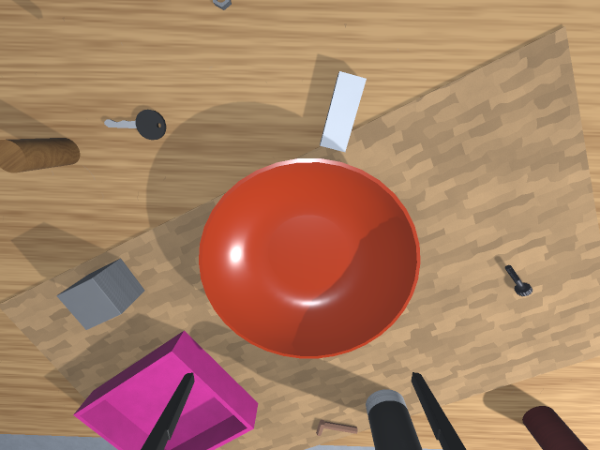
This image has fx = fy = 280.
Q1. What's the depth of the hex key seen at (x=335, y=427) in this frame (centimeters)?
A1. Around 35.5 cm

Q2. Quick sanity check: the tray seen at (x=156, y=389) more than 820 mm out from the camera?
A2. No

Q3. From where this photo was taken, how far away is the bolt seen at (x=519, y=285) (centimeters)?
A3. Around 28.4 cm

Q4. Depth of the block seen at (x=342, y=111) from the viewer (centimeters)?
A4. Around 23.4 cm

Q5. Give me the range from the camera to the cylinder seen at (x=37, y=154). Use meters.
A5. Around 0.220 m

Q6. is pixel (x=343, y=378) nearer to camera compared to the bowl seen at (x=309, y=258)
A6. No

